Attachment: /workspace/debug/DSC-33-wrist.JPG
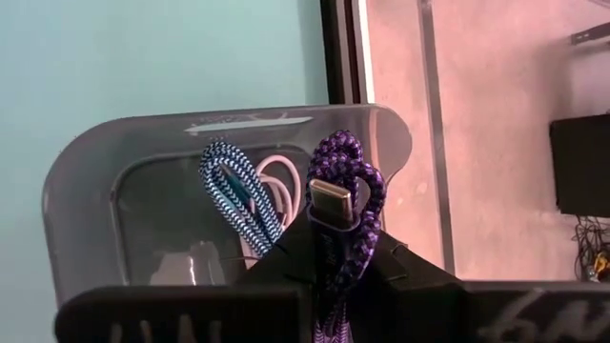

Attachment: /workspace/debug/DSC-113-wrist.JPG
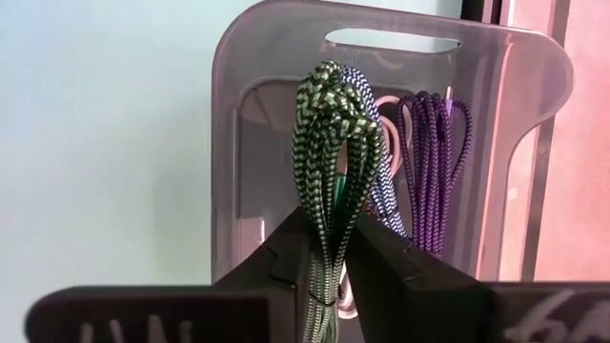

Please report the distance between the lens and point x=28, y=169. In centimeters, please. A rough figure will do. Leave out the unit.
15
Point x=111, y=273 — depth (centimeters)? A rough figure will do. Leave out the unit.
17
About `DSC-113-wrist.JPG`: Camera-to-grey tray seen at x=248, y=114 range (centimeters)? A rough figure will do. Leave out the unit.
17
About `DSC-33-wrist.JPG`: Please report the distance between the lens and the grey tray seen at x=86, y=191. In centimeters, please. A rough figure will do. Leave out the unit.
15
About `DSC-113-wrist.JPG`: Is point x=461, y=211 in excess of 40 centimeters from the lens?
No
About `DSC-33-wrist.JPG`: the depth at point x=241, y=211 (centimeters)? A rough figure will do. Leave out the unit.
15
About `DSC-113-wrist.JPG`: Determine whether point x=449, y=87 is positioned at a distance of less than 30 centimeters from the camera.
Yes
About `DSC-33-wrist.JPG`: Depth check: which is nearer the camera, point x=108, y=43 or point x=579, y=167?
point x=108, y=43
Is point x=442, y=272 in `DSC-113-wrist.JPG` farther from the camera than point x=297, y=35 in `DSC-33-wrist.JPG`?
No
